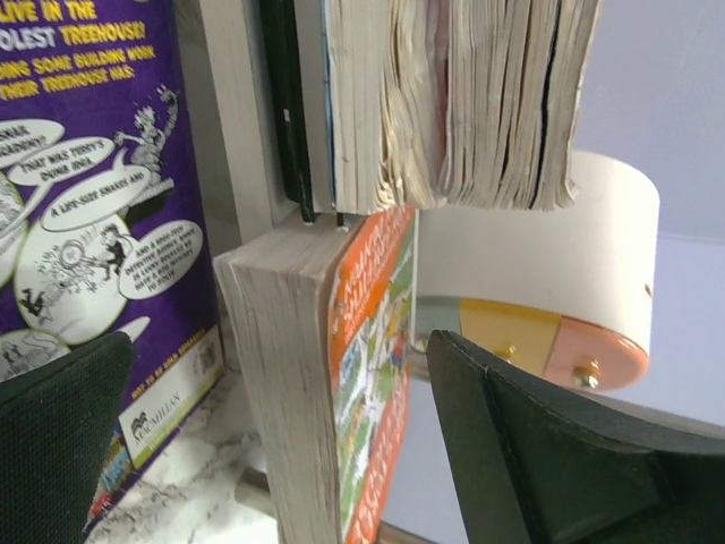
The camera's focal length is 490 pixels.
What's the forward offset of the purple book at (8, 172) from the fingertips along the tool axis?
The approach depth from the fingertips to the purple book at (8, 172) is about 2.4 cm.
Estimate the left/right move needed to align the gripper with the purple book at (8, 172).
I need to move sideways to line up with the purple book at (8, 172), and the move is 7.0 cm left.
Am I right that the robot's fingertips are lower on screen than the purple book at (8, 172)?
Yes.
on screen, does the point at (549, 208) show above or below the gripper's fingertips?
In the photo, the point at (549, 208) is above the gripper's fingertips.
